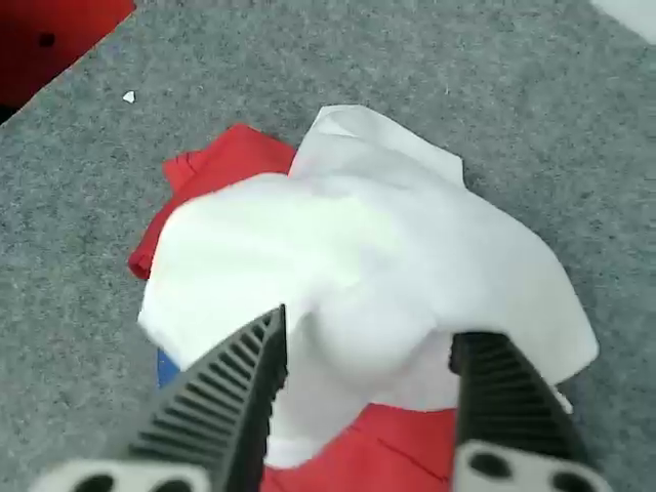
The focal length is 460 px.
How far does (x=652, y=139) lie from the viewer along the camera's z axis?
291mm

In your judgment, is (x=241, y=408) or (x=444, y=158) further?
(x=444, y=158)

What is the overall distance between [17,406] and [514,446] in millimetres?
287

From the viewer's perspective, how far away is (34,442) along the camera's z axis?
26.3cm

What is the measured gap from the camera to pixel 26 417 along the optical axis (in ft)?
0.872

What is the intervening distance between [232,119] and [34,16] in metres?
0.698

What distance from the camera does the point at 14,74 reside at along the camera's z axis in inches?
29.41

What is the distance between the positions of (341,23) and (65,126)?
189 millimetres

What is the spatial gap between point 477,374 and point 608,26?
12.15 inches

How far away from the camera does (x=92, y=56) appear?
302 mm

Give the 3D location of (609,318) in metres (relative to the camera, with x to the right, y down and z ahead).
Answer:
(0.164, 0.040, 0.269)

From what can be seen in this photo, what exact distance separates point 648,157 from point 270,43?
0.249m

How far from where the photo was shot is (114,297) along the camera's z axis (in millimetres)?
275

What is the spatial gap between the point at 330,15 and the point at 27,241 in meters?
0.238

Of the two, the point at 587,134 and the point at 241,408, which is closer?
the point at 241,408

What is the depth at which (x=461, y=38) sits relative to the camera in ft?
0.994

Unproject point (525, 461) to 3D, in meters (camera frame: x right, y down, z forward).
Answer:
(0.032, 0.034, 0.074)

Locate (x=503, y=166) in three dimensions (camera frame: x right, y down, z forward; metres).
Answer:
(0.110, -0.051, 0.287)

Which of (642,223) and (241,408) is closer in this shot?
(241,408)

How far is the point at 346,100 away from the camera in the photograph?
0.964 ft

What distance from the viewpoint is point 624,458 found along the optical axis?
0.254 m
